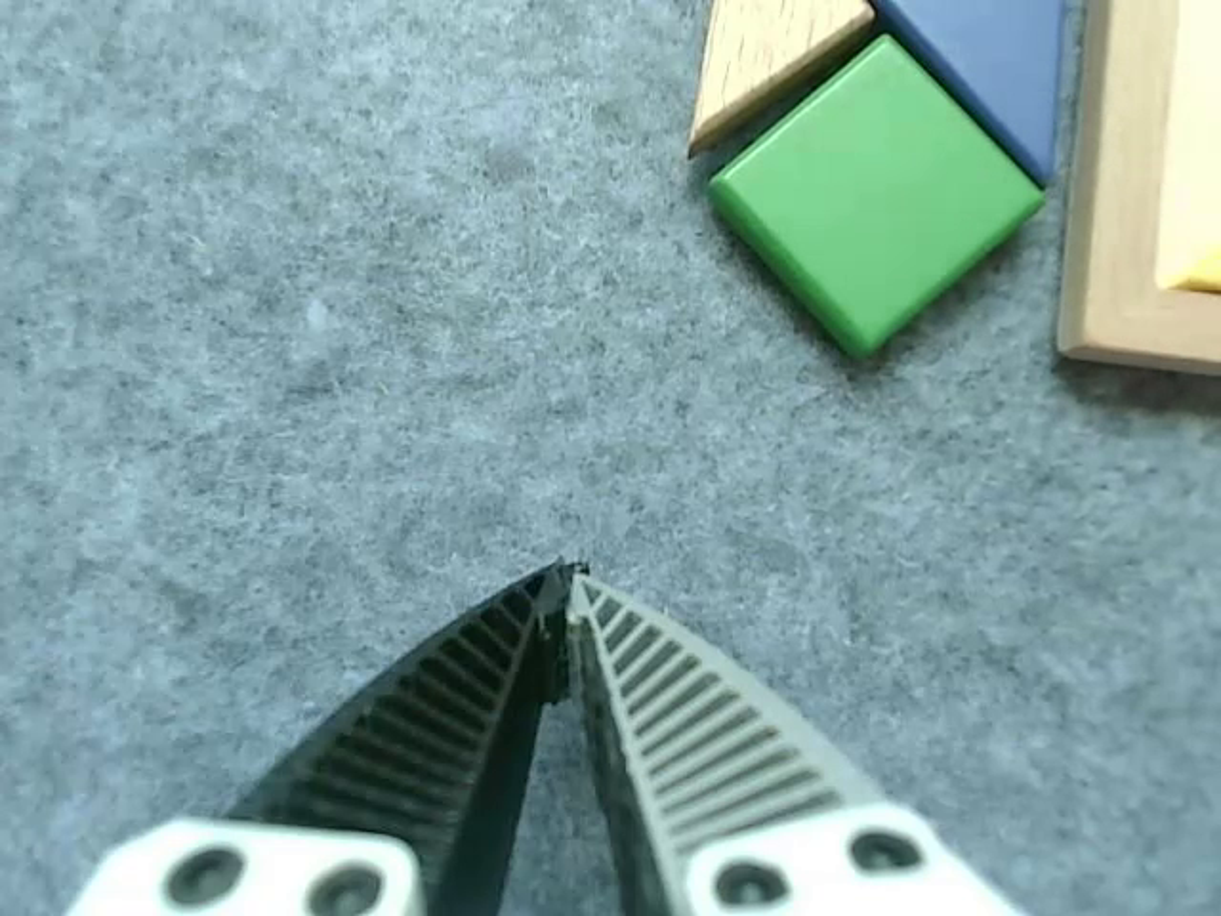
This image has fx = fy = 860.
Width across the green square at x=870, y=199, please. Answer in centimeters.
3.6 cm
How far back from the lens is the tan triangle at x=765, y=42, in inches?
5.1 in
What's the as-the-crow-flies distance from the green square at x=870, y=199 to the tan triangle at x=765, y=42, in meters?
0.029 m
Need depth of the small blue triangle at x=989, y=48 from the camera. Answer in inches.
5.0 in
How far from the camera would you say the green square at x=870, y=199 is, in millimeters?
127 mm
